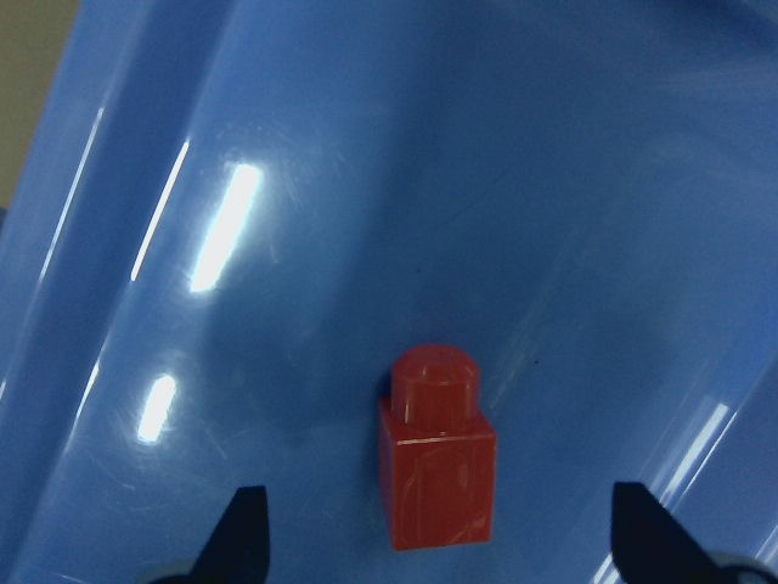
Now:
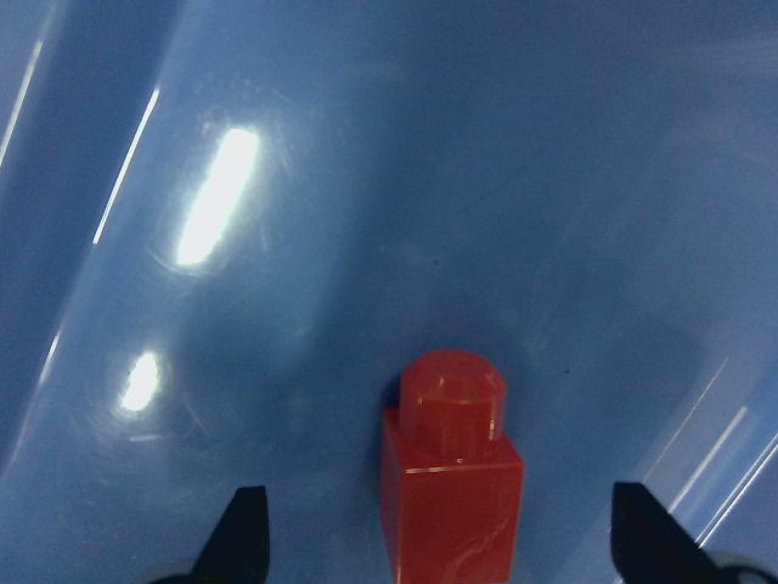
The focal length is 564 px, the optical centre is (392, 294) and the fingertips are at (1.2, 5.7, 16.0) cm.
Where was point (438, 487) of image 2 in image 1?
[424, 455]
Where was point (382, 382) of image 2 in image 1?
[377, 375]
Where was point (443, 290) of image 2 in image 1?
[426, 294]
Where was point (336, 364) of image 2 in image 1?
[337, 360]
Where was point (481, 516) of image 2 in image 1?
[462, 480]
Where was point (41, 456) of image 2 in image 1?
[89, 447]
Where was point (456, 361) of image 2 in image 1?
[437, 352]
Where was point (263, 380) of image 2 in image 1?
[276, 375]
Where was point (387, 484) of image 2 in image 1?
[382, 459]
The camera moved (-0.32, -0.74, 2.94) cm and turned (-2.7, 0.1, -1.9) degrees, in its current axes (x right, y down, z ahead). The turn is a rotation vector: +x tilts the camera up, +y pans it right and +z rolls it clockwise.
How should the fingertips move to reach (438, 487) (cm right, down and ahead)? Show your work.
Match in image 1: (424, 455)
Lens distortion: small
With the camera's turn undone = (424, 455) rotated by (2.7, -0.1, 1.9) degrees = (418, 428)
Shift in y = 428 − 487 = -59 px
Pixels from centre = 428 − 294 = 134 px
Depth = (focal length × move down − pixels from centre × move ahead) ÷ shift = (564 × (-0.74) − 134 × 2.94) ÷ (-59) = (-417.36 − 393.96) ÷ (-59) = -811.32 ÷ (-59) = 13.8 cm
Right of the camera = (x − centre x) × depth ÷ focal length = (438 − 392) × 13.8 ÷ 564 = 1.1 cm
Down from the camera = (y − centre y) × depth ÷ focal length = (487 − 294) × 13.8 ÷ 564 = 4.7 cm
From the fingertips = (right, down, depth) − fingertips = (1.1, 4.7, 13.8) − (1.2, 5.7, 16.0) = (-0.1, -1.0, -2.2) cm
Between the fingers? maybe
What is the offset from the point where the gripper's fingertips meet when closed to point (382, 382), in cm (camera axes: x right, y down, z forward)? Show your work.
Match in image 1: (377, 375)
Lens distortion: small
With the camera's turn undone = (377, 375) rotated by (2.7, -0.1, 1.9) degrees = (374, 347)
Shift in y = 347 − 382 = -35 px
Pixels from centre = 347 − 294 = 53 px
Depth = (focal length × move down − pixels from centre × move ahead) ÷ shift = (564 × (-0.74) − 53 × 2.94) ÷ (-35) = (-417.36 − 155.82) ÷ (-35) = -573.18 ÷ (-35) = 16.4 cm
Right of the camera = (x − centre x) × depth ÷ focal length = (382 − 392) × 16.4 ÷ 564 = -0.3 cm
Down from the camera = (y − centre y) × depth ÷ focal length = (382 − 294) × 16.4 ÷ 564 = 2.6 cm
From the fingertips = (right, down, depth) − fingertips = (-0.3, 2.6, 16.4) − (1.2, 5.7, 16.0) = (-1.5, -3.1, 0.4) cm
Between the fingers? no
